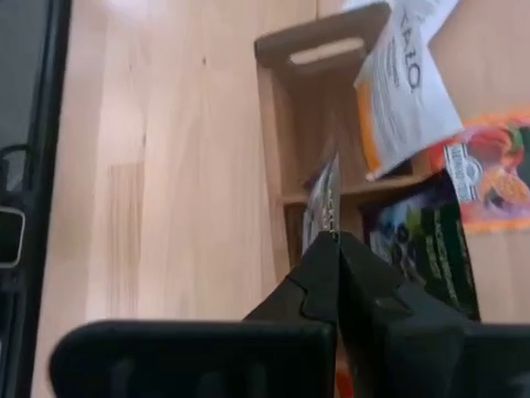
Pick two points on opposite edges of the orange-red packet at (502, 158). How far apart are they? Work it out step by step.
True span ≈ 6.4 cm
Opposite edges: (494, 114), (517, 228)
Span in pixels = √((517 - 494)² + (228 - 114)²) = 116 px
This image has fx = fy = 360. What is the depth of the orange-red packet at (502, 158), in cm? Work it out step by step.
Distance from the camera = focal length × true span / span in pixels = 360 × 6.4 / 116 = 19.9 cm
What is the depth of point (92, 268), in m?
0.27
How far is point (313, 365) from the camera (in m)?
0.04
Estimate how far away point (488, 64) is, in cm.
20.7
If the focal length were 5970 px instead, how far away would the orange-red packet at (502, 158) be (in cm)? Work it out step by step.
Distance from the camera = focal length × true span / span in pixels = 5970 × 6.4 / 116 = 329.4 cm
